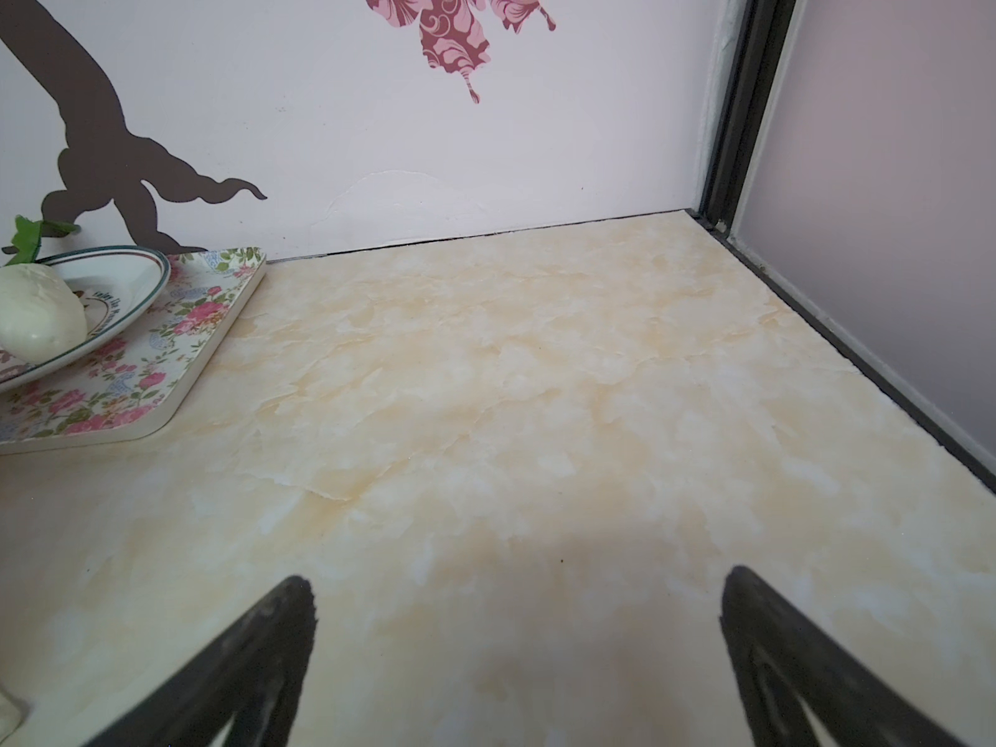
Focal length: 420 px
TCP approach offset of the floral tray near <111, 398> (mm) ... 177
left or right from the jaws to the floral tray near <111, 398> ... left
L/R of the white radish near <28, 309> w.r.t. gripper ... left
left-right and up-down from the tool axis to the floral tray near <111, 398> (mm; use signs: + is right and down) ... (-277, 60)
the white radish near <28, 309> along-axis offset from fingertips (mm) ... 206
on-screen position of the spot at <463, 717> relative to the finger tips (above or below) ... below
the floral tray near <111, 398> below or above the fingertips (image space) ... above
